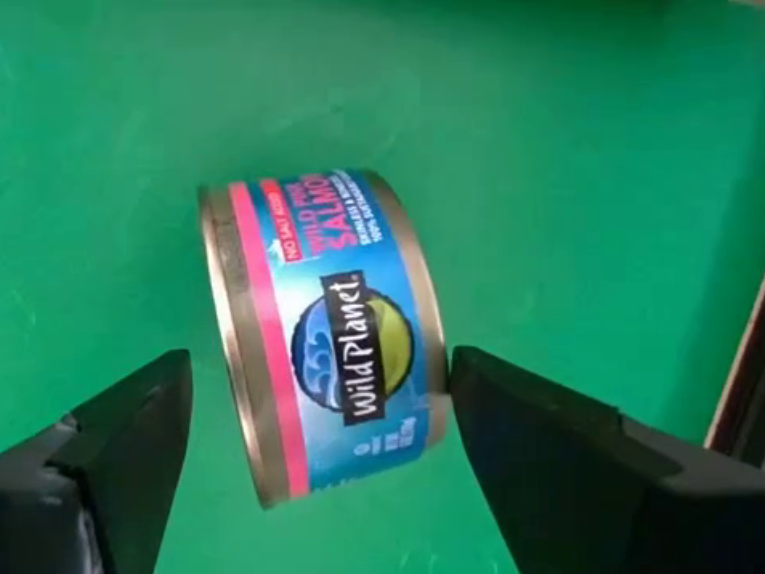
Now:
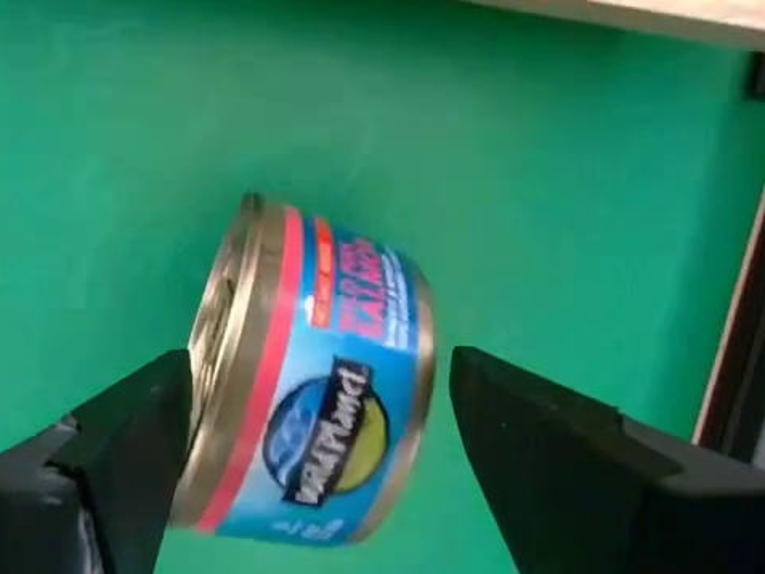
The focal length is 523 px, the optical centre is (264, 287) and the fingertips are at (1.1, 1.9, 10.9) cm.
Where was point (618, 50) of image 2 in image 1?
[663, 16]
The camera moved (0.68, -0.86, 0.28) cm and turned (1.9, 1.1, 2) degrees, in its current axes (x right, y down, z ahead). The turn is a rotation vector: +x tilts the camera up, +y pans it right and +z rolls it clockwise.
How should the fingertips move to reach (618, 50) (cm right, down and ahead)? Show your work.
Same point in image 1: (663, 16)
Lens distortion: small
Without the rotation = (663, 16) rotated by (-1.9, -1.1, -2) degrees = (632, 28)
Disparity in y = 28 - 50 = -22 px
Pixels from centre = 28 - 287 = -259 px
Depth = (focal length * move down - pixels from centre * move ahead) / disparity = (523 * (-0.86) - (-259) * 0.28) / (-22) = (-449.78 - (-72.52)) / (-22) = -377.26 / (-22) = 17.1 cm
Right of the camera ~ 11.7 cm
Down from the camera ~ -7.9 cm
Offset = (right, down, depth) - fingertips = (11.7, -7.9, 17.1) - (1.1, 1.9, 10.9) = (10.6, -9.8, 6.2) cm
Would the fingertips close on that exact spot? no
